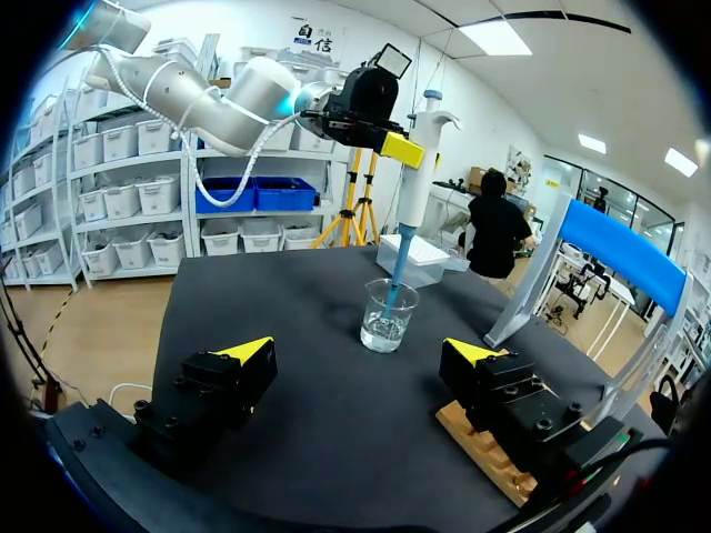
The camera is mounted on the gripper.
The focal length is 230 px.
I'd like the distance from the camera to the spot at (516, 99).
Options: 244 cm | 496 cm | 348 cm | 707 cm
244 cm
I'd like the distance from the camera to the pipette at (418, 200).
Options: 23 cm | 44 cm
23 cm
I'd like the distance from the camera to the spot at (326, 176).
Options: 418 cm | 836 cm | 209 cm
209 cm
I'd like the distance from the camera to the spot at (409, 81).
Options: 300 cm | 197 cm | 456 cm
197 cm
